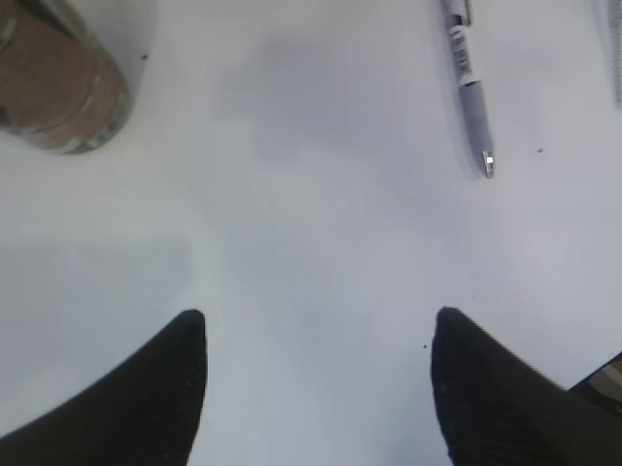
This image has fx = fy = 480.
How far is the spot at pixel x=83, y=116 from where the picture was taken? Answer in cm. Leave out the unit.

21.2

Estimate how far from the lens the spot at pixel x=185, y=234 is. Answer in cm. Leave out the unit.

26.4

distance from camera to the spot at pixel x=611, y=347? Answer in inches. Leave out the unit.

11.4

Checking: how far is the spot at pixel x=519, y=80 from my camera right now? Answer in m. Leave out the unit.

0.288

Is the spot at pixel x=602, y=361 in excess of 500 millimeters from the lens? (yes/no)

no

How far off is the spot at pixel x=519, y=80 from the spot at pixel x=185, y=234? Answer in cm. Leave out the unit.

21.6

